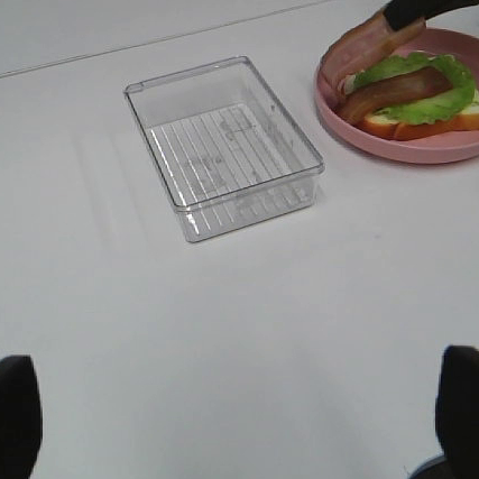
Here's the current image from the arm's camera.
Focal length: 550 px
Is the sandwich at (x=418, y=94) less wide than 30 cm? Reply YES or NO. YES
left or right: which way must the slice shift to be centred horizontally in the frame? left
